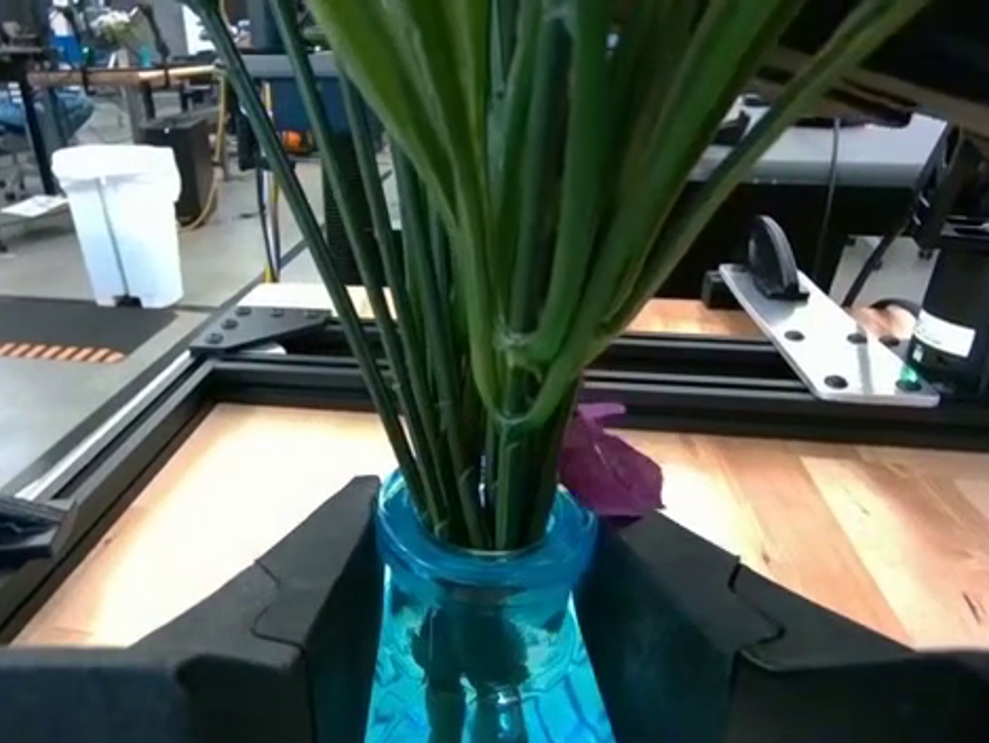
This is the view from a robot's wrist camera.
Is the blue vase at (477,619) less than 0.05 meters from the gripper's fingertips?
1. No
2. Yes
=> 2
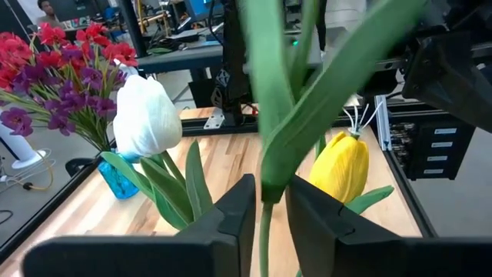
Is the yellow bud at (340,167) less than 0.02 meters from the gripper's fingertips?
1. No
2. Yes
=> 1
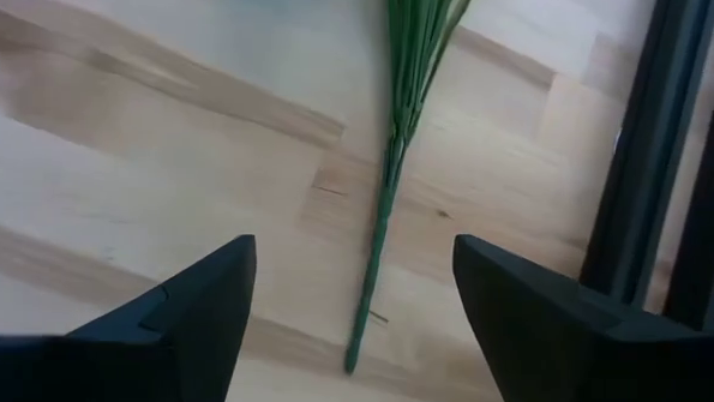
Is the loose green stem at (381,235) less than 0.05 meters from the gripper's fingertips?
1. Yes
2. No
=> 2
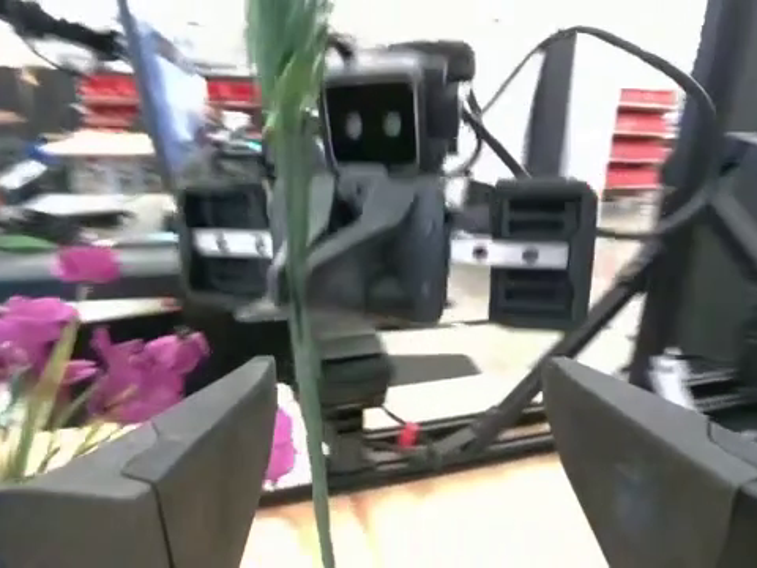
Is the green stem at (300,284) less than 0.03 meters from the gripper's fingertips?
1. No
2. Yes
=> 1
